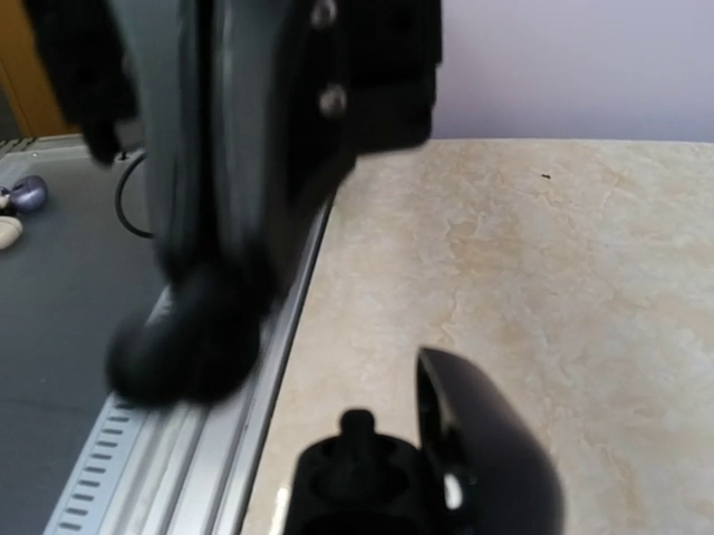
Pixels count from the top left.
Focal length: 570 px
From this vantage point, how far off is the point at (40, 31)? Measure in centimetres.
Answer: 11.5 cm
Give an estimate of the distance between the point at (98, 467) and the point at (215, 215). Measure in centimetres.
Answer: 36.0 cm
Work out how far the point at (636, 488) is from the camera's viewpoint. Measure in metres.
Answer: 0.314 m
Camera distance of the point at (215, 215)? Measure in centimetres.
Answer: 7.5 cm
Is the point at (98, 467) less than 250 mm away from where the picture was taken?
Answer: No
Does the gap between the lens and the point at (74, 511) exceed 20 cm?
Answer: Yes
